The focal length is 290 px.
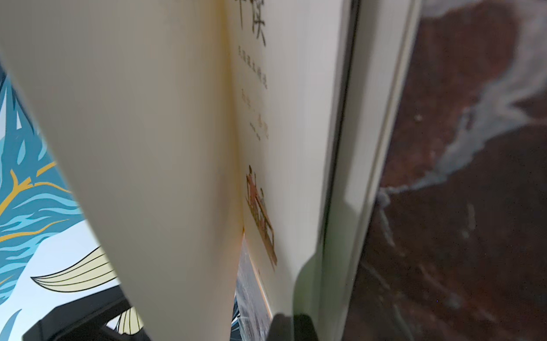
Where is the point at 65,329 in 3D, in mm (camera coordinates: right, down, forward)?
(-104, 74, 156)

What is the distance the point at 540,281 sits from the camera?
0.142 feet

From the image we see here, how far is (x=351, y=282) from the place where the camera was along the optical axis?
0.102 meters

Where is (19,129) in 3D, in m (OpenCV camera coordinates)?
(-0.446, -0.069, 0.541)

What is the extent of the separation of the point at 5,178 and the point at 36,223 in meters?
0.086

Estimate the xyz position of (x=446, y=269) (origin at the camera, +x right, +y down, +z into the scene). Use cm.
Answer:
(3.7, 2.0, 6.1)

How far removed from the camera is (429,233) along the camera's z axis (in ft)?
0.207

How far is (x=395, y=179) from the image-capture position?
0.070 metres

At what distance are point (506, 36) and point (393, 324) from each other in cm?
7.4

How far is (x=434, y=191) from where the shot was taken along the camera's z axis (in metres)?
0.059

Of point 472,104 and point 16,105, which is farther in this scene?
point 16,105

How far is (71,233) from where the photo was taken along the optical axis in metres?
0.568

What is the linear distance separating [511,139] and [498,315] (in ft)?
0.100

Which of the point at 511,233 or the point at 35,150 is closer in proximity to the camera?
the point at 511,233

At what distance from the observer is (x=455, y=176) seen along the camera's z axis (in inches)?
2.12

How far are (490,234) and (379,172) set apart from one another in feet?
0.095

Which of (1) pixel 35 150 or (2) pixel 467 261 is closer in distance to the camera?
(2) pixel 467 261

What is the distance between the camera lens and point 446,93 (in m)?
0.052

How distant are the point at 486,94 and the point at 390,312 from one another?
0.209 feet

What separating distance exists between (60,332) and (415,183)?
0.181 metres

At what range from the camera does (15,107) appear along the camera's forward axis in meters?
0.539
